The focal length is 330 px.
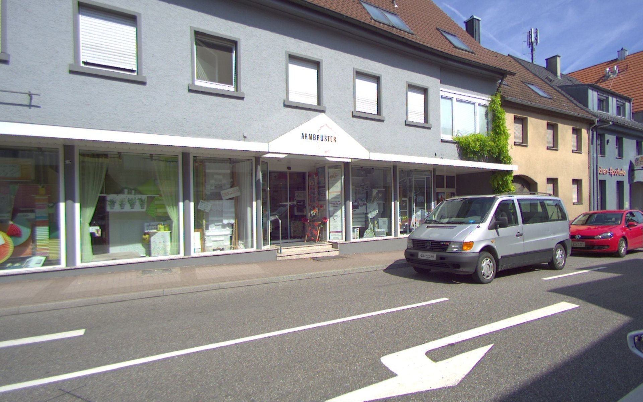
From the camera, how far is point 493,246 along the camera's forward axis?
22.9 feet

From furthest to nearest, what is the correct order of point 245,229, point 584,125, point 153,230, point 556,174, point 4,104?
point 584,125 > point 556,174 > point 245,229 > point 153,230 > point 4,104

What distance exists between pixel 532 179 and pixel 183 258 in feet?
52.0

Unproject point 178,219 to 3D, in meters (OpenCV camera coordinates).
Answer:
(-3.50, 0.38, 7.96)

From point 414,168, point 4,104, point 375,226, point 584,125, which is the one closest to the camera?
point 4,104

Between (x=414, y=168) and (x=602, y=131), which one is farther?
(x=602, y=131)

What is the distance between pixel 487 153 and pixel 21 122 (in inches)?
588

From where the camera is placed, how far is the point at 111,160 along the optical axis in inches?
312

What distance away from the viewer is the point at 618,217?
37.6ft

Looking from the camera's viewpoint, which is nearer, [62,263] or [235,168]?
[62,263]

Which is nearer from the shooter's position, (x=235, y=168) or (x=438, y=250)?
(x=438, y=250)

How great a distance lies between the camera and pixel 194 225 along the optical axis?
29.2 feet

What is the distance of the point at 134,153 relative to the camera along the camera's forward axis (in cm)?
815

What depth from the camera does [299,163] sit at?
36.4 ft

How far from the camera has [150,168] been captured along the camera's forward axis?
27.2 ft

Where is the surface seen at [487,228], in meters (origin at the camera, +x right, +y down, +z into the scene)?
(3.40, 0.51, 6.87)

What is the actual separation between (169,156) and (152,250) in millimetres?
2343

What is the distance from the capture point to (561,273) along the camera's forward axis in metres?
7.20

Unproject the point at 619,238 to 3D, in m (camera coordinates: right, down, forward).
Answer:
(9.42, 1.08, 10.52)

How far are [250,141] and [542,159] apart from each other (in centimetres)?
1506

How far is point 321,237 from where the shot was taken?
1087 cm

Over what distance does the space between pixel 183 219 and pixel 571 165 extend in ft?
64.2

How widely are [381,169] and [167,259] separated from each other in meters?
7.87
